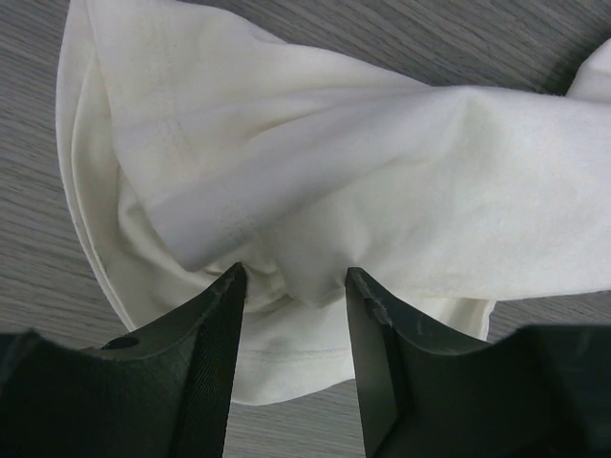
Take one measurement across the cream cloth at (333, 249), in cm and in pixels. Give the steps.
Physical size ≈ 14.8 cm
Opposite edges: (333, 53), (333, 383)
Size in the image = 383 − 53 = 330 px
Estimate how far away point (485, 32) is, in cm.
16.1
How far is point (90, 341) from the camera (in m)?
0.156
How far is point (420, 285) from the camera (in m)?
0.155
